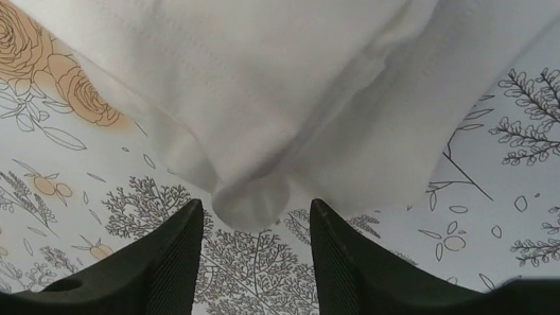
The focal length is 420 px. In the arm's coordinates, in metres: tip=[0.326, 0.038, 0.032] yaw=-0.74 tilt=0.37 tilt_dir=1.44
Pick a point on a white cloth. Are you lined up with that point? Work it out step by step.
White cloth: pixel (239, 23)
Where the gripper would land: (267, 174)
Offset right in the image ≈ -0.003 m
Offset up in the image ≈ 0.067 m
Image right, in the arm's axes = (cos(yaw), sin(yaw)) = (cos(-0.74), sin(-0.74)) = (0.738, -0.674)
Image up, in the arm's axes = (-sin(yaw), cos(yaw)) = (0.674, 0.738)
Move = offset right × image right + offset up × image up = -0.003 × (0.738, -0.674) + 0.067 × (0.674, 0.738) = (0.043, 0.051) m
New position = tip + move = (0.326, 0.038) + (0.043, 0.051) = (0.369, 0.089) m
Length of the move = √(0.043² + 0.051²) = 0.067 m
Lined up (within 0.02 m)? 0.067 ≥ 0.02, so no
